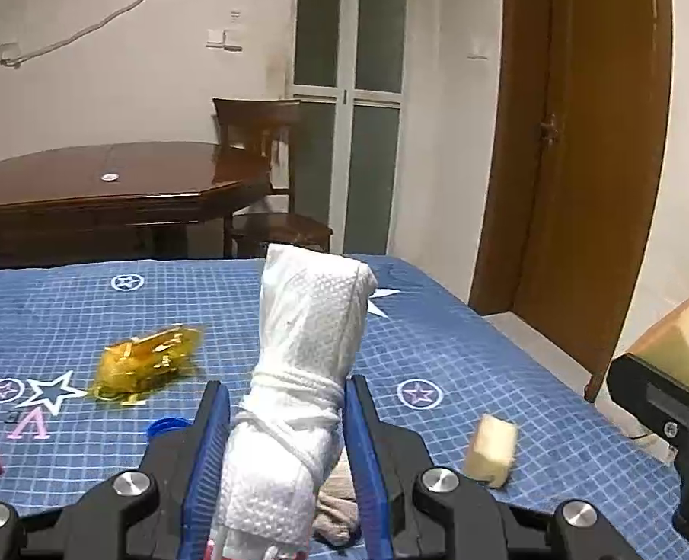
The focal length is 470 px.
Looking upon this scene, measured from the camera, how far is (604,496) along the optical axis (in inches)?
10.60

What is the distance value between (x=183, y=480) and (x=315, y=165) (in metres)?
2.345

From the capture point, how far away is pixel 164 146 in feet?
5.747

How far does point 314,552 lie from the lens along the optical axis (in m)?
0.233

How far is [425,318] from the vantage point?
20.84 inches

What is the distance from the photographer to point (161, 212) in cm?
99.0

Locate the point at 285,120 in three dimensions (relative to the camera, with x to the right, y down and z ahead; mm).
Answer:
(-256, -731, 2040)

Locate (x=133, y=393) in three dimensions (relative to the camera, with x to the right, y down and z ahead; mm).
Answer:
(-170, 93, 345)

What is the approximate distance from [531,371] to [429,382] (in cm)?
11.2

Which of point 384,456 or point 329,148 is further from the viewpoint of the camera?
point 329,148

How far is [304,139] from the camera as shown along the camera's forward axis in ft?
7.425

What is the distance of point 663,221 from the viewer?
1.201 m

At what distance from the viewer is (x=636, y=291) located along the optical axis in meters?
1.317

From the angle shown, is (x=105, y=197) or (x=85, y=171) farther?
(x=85, y=171)

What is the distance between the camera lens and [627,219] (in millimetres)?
1561

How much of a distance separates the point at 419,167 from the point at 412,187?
0.117m

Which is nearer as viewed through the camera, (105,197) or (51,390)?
(51,390)

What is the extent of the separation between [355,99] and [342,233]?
72.3cm

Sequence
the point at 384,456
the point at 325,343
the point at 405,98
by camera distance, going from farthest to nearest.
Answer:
the point at 405,98, the point at 325,343, the point at 384,456

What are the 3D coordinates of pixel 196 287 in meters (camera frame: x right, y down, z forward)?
(-0.180, 0.009, 0.549)

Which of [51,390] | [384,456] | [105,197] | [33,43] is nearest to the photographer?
[384,456]

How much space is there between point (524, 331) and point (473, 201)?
2.152 feet

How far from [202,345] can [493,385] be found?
277 millimetres
